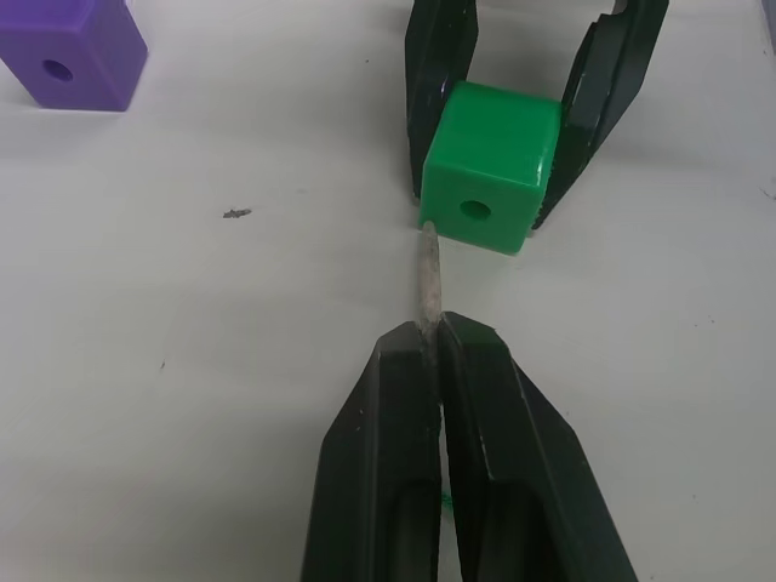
Considering only the image's vertical axis, to reach the lime green block at pixel (x=489, y=163), which way does the purple block at pixel (x=76, y=53) need to move?
down
Which side is the purple block at pixel (x=76, y=53) on compared to the lime green block at pixel (x=489, y=163) in the image, right or left?
left
Quick check: is the lime green block at pixel (x=489, y=163) less than 1.3 centimeters wide? Yes or no?
no
